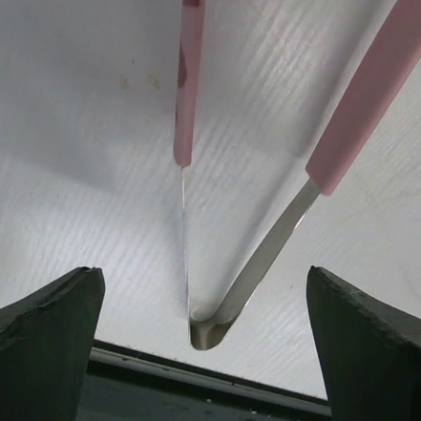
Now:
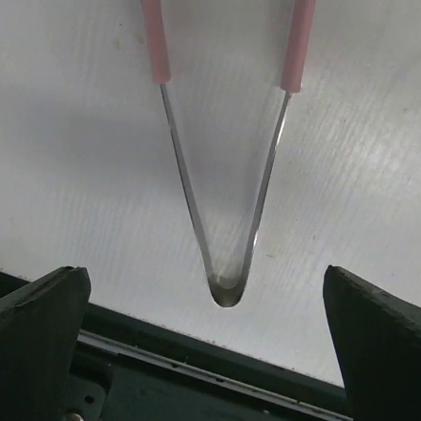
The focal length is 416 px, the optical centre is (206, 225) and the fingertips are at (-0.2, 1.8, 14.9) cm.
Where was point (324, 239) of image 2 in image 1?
[300, 287]
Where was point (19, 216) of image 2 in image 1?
out of view
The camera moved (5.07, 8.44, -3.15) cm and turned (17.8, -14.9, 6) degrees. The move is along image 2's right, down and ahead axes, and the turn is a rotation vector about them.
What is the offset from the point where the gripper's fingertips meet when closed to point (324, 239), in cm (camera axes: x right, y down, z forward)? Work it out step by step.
In image 1: (300, 287)
Lens distortion: small
Corrected for the turn = (300, 287) rotated by (-17.8, 14.9, -6) degrees = (458, 427)
Disparity in y = 427 - 239 = 188 px
Pixels from centre = 427 - 225 = 202 px
Depth = (focal length * move down - pixels from centre * move ahead) / disparity = (416 * 8.44 - 202 * (-3.15)) / 188 = (3511.04 - (-636.3)) / 188 = 4147.34 / 188 = 22.1 cm
Right of the camera = (x - centre x) * depth / focal length = (324 - 206) * 22.1 / 416 = 6.3 cm
Down from the camera = (y - centre y) * depth / focal length = (239 - 225) * 22.1 / 416 = 0.7 cm
From the fingertips = (right, down, depth) - fingertips = (6.3, 0.7, 22.1) - (-0.2, 1.8, 14.9) = (6.5, -1.1, 7.2) cm
Would the fingertips close on that exact spot? no
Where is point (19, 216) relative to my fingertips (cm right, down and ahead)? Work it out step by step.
In image 1: out of view, so can't triangulate
Estimated depth: about 22.7 cm
Right of the camera = (x - centre x) * depth / focal length = (19 - 206) * 22.7 / 416 = -10.2 cm
Down from the camera = (y - centre y) * depth / focal length = (216 - 225) * 22.7 / 416 = -0.5 cm
From the fingertips = (right, down, depth) - fingertips = (-10.2, -0.5, 22.7) - (-0.2, 1.8, 14.9) = (-10.0, -2.3, 7.8) cm
Would the fingertips close on that exact spot? no
